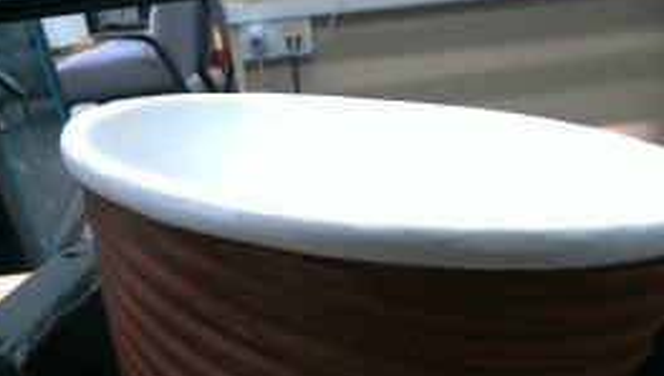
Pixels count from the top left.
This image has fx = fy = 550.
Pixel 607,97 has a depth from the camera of 1.451 metres.
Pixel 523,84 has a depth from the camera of 1.421 metres.
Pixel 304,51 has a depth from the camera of 1.343 metres.
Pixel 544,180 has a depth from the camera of 0.120 metres.
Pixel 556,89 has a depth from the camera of 1.433 metres.
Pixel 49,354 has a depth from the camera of 0.068 metres.
